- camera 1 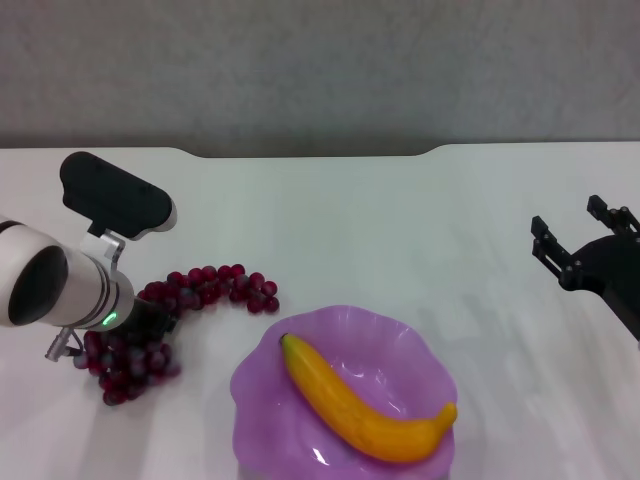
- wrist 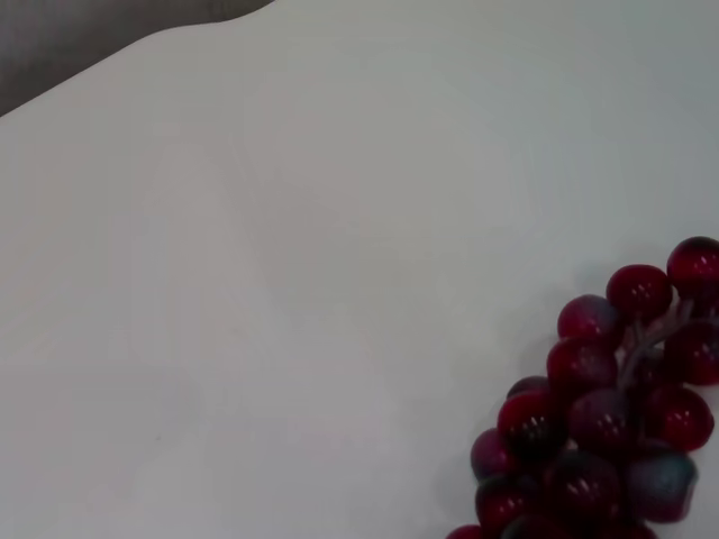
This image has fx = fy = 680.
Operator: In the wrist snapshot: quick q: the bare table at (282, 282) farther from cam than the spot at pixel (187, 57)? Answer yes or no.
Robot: No.
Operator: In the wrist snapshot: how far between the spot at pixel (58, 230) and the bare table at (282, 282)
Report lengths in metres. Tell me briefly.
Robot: I'd say 0.095 m.
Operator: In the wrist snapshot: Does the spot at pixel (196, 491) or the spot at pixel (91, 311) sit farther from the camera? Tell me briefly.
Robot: The spot at pixel (91, 311).
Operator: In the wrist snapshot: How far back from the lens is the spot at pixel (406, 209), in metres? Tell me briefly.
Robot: Roughly 0.254 m from the viewpoint.
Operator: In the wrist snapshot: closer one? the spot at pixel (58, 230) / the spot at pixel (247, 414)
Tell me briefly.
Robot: It's the spot at pixel (247, 414).
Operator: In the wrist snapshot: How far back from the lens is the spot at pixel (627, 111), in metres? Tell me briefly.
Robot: Roughly 0.264 m from the viewpoint.
